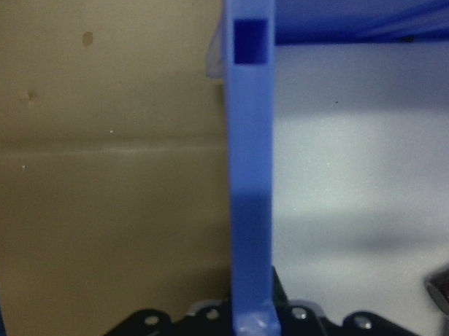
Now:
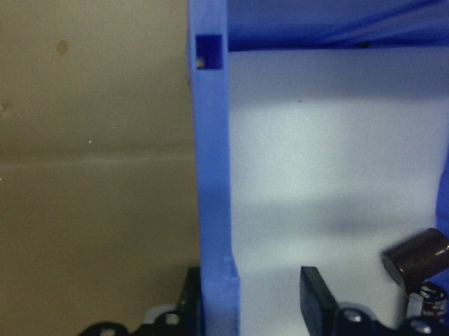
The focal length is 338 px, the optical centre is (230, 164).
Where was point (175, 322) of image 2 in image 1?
on the gripper
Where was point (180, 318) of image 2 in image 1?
on the gripper
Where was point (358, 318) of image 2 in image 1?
on the gripper
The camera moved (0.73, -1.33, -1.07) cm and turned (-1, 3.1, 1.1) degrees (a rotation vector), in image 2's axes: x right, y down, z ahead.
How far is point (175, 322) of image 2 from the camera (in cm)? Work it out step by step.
Match in image 1: it moves with the camera, so can't triangulate
Depth by eye ≈ 11.0 cm
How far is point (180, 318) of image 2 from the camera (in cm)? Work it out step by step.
Match in image 1: it moves with the camera, so can't triangulate
Depth by eye ≈ 11.2 cm
